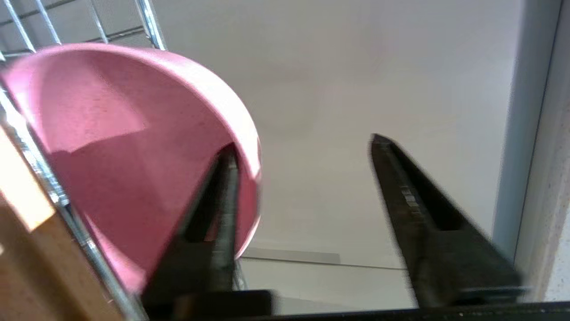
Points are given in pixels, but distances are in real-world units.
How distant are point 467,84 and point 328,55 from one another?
0.318ft

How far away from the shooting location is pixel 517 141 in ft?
0.659

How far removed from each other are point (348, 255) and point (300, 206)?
0.074 metres

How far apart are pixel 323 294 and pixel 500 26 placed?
29.8 cm

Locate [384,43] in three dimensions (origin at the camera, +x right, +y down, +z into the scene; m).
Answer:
(0.069, -0.082, 0.197)

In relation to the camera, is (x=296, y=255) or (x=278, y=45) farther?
(x=296, y=255)

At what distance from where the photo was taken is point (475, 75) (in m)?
0.189

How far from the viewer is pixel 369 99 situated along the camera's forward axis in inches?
8.56

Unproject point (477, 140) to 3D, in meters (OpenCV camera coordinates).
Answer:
(0.141, -0.017, 0.208)

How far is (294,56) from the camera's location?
0.720 feet

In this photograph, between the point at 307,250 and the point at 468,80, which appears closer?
the point at 468,80

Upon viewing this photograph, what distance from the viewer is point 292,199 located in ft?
0.931

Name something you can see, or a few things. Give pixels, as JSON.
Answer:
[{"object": "wooden strip", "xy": [26, 268]}, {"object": "bowl", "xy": [111, 146]}]

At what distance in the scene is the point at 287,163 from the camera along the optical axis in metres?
0.267

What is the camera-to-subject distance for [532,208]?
8.47 inches

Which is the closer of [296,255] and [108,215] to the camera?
[108,215]

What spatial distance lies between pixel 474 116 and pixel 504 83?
1.02 inches

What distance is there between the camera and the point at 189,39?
0.238 meters
